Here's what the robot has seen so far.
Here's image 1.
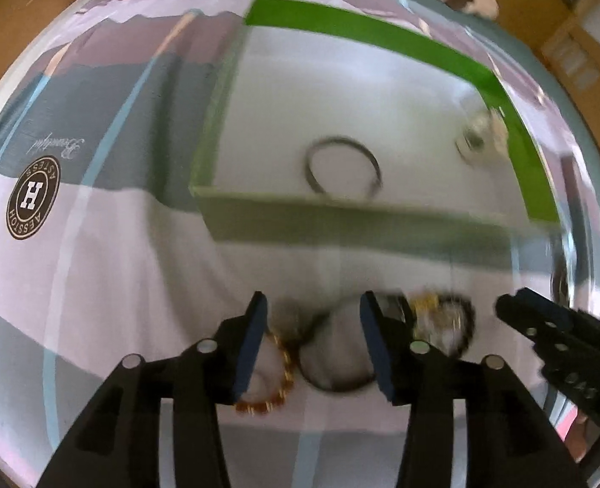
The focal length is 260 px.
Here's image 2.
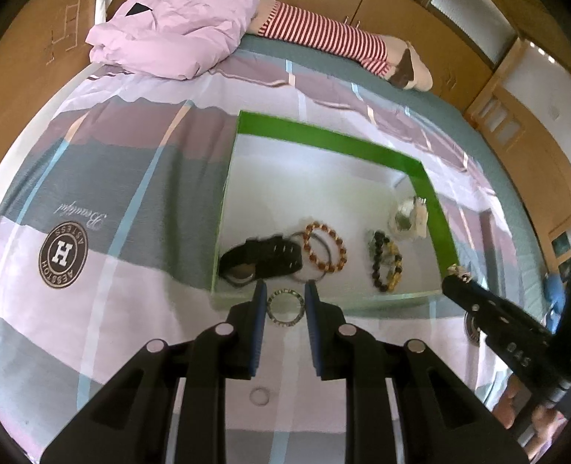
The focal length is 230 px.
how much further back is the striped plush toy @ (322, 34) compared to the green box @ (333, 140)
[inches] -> 13 in
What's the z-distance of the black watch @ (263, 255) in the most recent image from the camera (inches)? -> 7 in
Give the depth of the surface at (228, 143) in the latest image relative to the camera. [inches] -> 11 in
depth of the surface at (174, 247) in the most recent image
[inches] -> 8 in
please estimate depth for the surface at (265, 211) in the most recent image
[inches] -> 10 in
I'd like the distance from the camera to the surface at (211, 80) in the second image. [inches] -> 14 in
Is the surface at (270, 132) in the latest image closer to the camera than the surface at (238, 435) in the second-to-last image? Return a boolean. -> False
